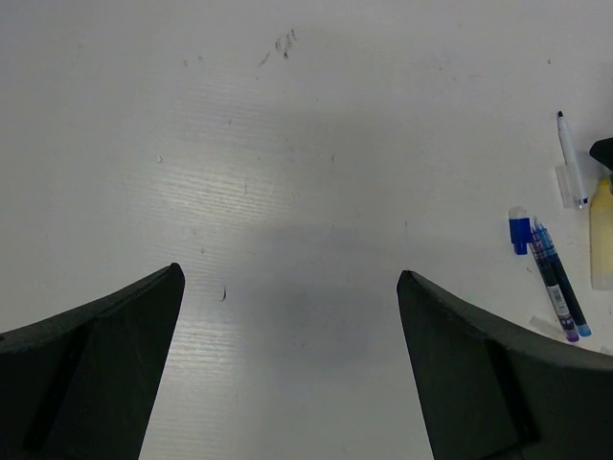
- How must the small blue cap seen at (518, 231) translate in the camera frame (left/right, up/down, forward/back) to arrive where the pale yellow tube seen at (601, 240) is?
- right by 8.5 cm, down by 0.8 cm and forward by 0.9 cm
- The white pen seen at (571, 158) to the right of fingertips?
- yes
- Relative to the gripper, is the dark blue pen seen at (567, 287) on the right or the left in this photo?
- right
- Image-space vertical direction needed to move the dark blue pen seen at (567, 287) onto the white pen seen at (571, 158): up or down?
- up
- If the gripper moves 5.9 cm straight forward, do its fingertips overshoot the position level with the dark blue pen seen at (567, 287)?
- no
